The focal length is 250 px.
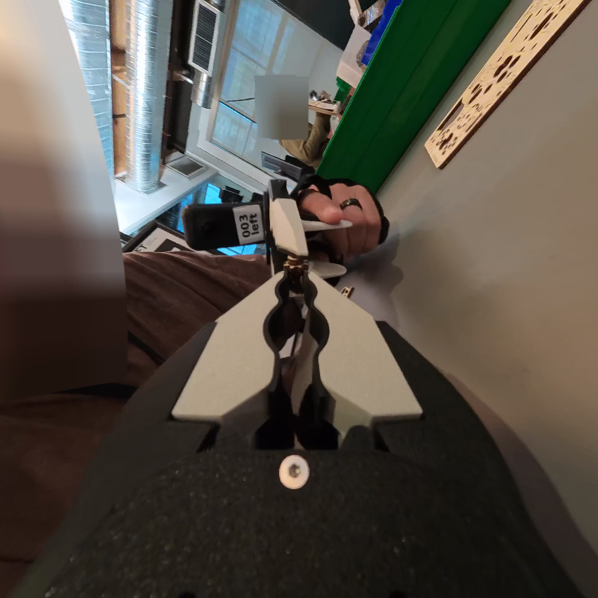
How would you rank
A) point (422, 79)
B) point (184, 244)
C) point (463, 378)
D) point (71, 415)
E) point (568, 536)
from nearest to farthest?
1. point (568, 536)
2. point (463, 378)
3. point (71, 415)
4. point (422, 79)
5. point (184, 244)

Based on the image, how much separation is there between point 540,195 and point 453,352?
0.303 feet

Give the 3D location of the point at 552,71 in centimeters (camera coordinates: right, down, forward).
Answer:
(16.5, -14.8, 16.3)

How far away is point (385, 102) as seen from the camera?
0.332 m

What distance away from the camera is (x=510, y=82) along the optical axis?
0.640 feet

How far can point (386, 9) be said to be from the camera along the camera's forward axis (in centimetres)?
52.6

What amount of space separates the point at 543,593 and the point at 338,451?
35 mm

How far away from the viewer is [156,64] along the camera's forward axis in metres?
2.669

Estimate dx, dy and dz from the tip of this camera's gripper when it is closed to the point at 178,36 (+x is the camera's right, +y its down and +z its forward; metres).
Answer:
(-1.631, -3.542, 3.249)

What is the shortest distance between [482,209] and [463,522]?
0.596ft

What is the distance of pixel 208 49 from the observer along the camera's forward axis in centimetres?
339.2

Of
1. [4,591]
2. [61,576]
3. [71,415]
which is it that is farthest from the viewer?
[71,415]

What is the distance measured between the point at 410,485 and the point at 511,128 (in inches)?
9.35

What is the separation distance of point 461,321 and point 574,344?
0.166ft

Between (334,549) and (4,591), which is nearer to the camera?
(334,549)

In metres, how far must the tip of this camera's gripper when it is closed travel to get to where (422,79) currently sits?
0.344

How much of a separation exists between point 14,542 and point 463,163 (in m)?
0.489

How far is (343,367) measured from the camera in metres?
0.076

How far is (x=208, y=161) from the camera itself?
15.705 ft

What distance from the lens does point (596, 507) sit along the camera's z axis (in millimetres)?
69

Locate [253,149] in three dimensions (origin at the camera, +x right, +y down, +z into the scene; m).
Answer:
(-0.885, -2.870, 4.831)

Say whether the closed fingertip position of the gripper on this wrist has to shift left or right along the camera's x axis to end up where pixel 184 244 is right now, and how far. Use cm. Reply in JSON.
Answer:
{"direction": "left", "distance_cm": 37.5}

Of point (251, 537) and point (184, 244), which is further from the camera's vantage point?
point (184, 244)

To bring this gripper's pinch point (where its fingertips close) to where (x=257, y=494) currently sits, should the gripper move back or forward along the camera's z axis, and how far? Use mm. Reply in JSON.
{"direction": "back", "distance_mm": 106}

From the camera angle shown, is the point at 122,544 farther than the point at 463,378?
No

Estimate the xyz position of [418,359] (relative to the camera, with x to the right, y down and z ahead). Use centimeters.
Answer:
(3.7, 1.9, 7.9)

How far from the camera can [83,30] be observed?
6.397 ft
